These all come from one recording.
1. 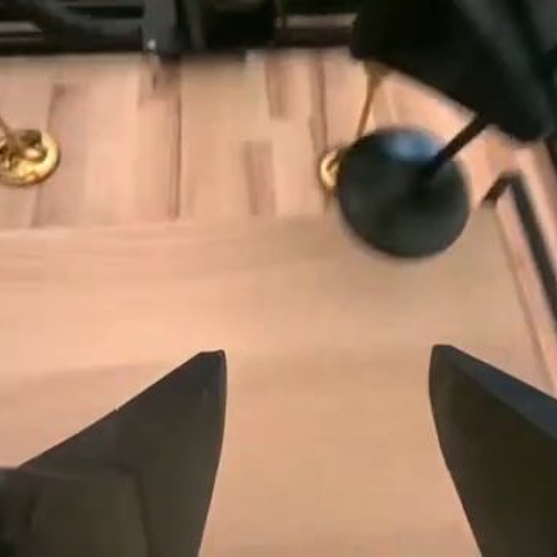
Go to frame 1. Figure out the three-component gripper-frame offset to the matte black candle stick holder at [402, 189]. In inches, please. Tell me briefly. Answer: Shift 1.9 in right, 0.4 in up and 6.0 in forward.
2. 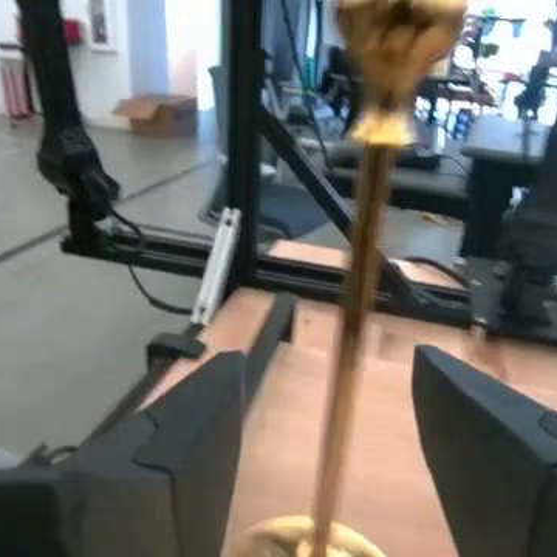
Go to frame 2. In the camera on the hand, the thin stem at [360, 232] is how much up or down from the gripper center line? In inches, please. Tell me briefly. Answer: Go 1.1 in up.
